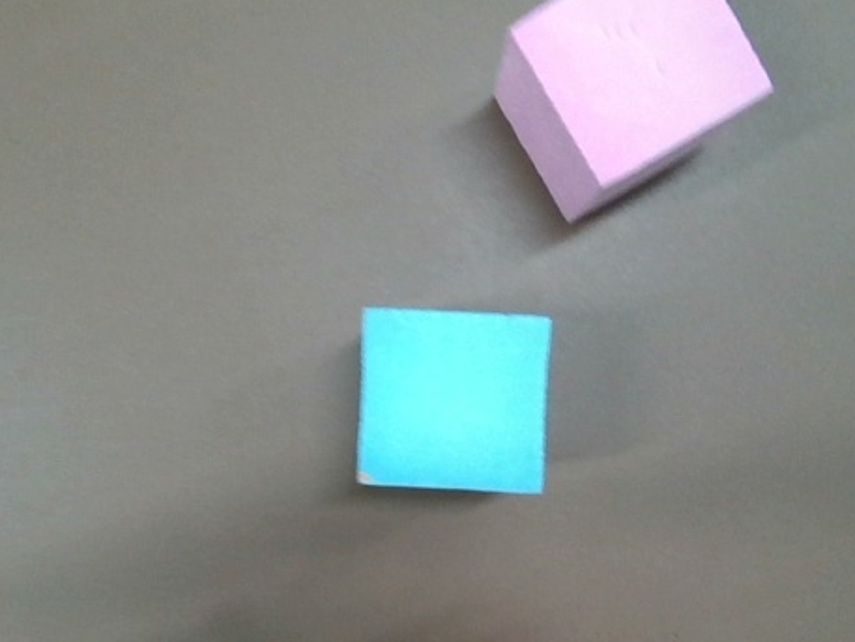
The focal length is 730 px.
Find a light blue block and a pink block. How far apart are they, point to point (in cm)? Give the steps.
Light blue block: at (455, 382), depth: about 23.6 cm
Pink block: at (622, 72), depth: about 22.6 cm
Difference in the image plane: about 11.0 cm
Depth difference = 23.6 - 22.6 = 1.0 cm
Distance = sqrt(difference in the image plane^2 + depth difference^2) = sqrt(11.0^2 + 1.0^2) = 11.0 cm
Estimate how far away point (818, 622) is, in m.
0.30
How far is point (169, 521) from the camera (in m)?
0.30
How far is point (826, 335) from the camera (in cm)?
28.7
